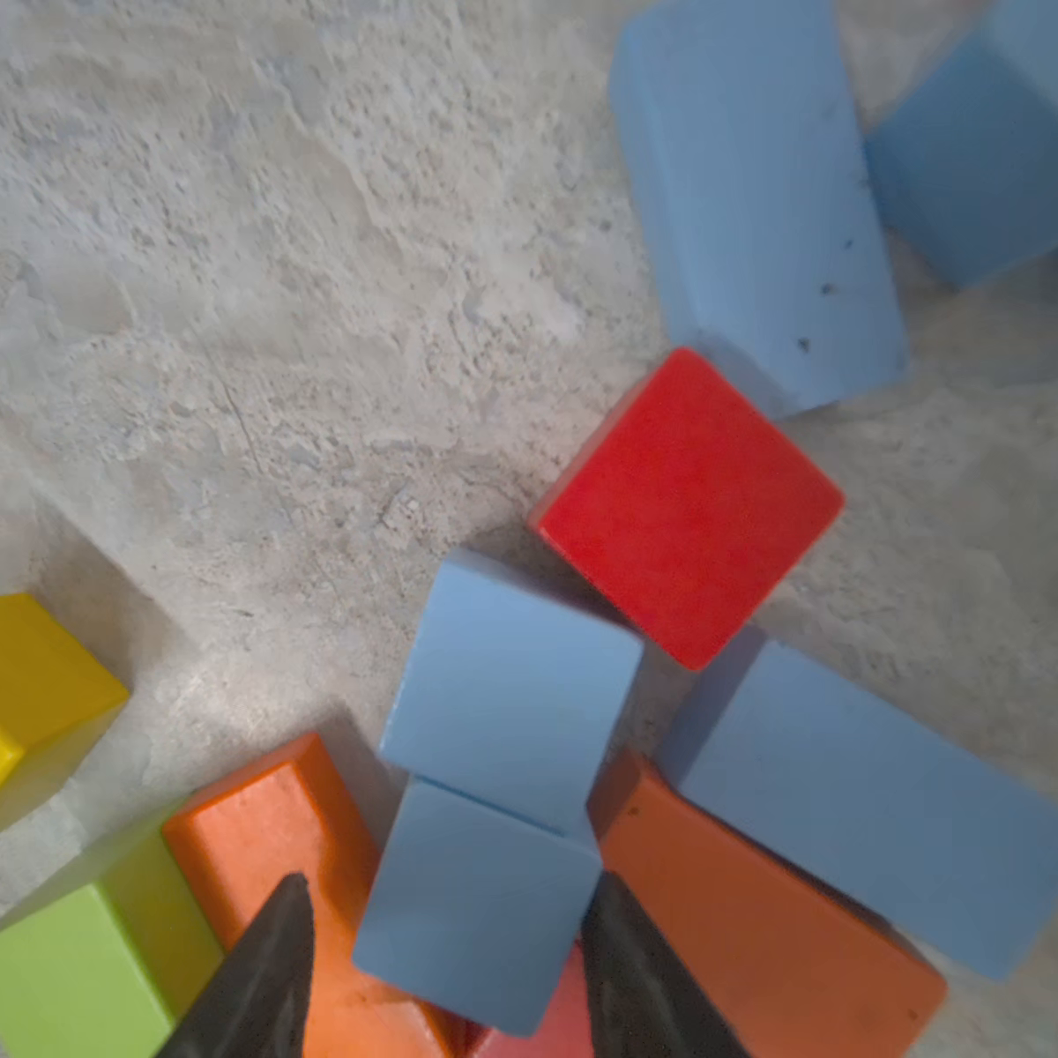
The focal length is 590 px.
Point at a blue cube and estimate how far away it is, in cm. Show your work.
Pixel: (793, 755)
Edge pixels: (827, 883), (922, 725)
Apparent size = √((922 - 827)² + (883 - 725)²) = 184 px
Physical size ≈ 3.0 cm
Distance from the camera = focal length × physical size / apparent size = 590 × 3.0 / 184 = 9.6 cm
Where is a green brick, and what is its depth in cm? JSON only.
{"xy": [87, 972], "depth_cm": 10.0}
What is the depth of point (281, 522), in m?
0.121
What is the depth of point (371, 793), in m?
0.123
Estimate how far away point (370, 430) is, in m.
0.117
